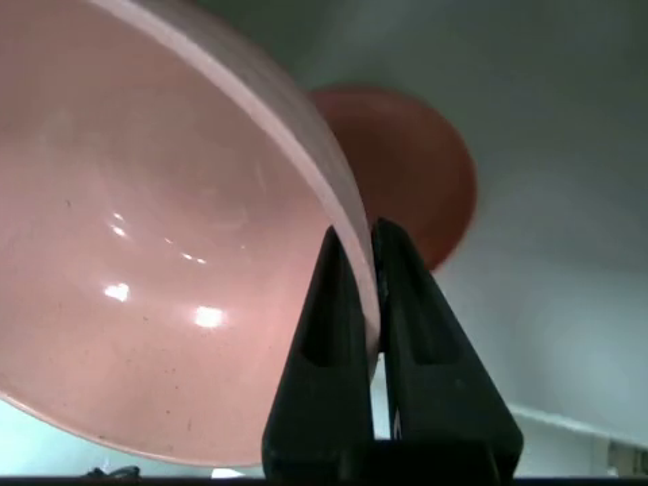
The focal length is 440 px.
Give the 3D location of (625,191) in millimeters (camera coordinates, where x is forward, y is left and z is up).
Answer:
(224, -156, 27)

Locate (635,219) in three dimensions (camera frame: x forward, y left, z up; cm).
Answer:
(21.7, -15.5, 1.2)

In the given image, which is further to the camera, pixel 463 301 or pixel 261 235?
pixel 463 301

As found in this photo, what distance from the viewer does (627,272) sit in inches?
8.12

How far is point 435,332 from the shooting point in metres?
0.084

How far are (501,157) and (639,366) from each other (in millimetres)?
124

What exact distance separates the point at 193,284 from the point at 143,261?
0.066 ft

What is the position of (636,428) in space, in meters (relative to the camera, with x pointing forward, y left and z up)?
(0.180, -0.130, -0.077)

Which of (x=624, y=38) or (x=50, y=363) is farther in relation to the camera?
(x=624, y=38)

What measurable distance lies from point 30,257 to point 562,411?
8.52 inches

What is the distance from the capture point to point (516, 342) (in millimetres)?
204

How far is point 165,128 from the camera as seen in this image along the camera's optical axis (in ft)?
0.450

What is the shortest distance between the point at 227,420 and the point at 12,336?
0.252 ft

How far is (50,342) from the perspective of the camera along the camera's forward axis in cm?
15.5

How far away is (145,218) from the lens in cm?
15.9

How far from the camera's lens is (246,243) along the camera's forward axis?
15.2 cm

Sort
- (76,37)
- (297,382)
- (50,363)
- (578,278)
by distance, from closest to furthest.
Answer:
(297,382) → (76,37) → (50,363) → (578,278)

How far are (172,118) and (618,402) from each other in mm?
207

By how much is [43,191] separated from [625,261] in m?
0.246

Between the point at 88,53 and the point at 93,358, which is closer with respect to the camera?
the point at 88,53

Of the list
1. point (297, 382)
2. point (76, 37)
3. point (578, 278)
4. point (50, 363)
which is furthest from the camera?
point (578, 278)

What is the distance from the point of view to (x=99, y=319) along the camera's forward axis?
0.532 feet

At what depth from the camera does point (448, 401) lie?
0.070 metres
